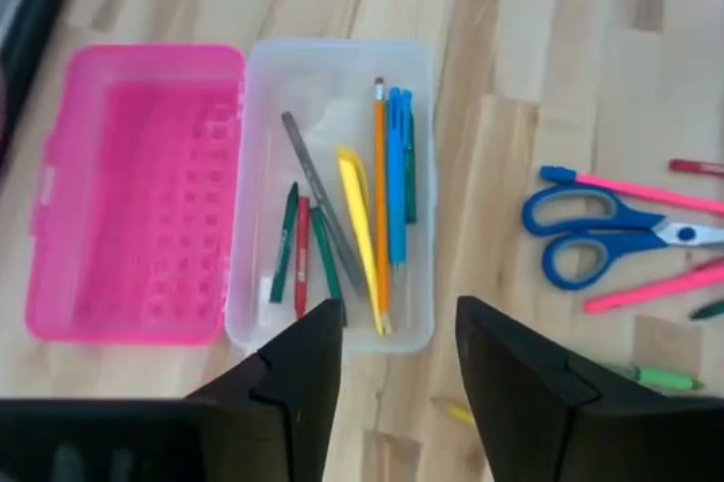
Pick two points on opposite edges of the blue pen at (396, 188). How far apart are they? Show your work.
True size: about 13.2 cm
Endpoints: (396, 88), (396, 263)
Apparent size = 263 - 88 = 175 px
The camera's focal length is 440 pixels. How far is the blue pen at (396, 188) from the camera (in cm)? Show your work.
Depth = focal length * true size / apparent size = 440 * 13.2 / 175 = 33.2 cm
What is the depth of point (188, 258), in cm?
31.7
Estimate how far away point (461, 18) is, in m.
0.353
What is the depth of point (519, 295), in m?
0.310
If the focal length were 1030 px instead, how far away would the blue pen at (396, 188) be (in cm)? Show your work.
Depth = focal length * true size / apparent size = 1030 * 13.2 / 175 = 77.7 cm
